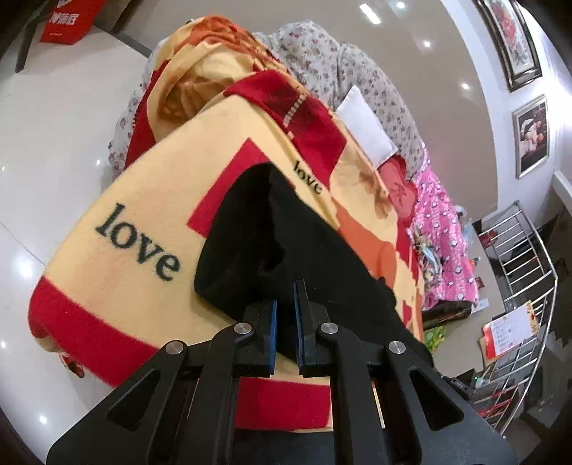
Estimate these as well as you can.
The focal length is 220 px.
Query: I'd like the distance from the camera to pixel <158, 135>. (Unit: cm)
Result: Maybe 36.2 cm.
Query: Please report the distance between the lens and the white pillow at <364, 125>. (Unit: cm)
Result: It's roughly 85.2 cm from the lens.
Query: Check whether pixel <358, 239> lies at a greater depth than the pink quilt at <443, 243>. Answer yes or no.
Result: no
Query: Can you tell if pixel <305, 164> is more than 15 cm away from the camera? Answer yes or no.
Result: yes
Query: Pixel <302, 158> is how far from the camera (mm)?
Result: It's 346 mm away.
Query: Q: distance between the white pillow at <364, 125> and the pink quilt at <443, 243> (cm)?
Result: My estimate is 92.2 cm.
